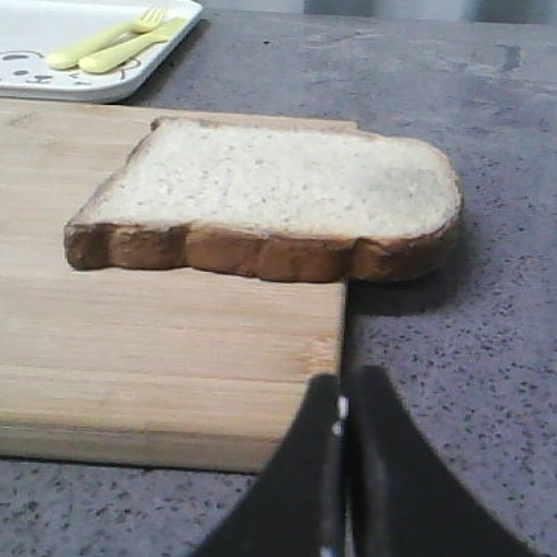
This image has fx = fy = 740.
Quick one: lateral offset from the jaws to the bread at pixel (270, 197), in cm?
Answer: left by 3.1
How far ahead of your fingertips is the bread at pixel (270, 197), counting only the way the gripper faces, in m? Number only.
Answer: 0.167
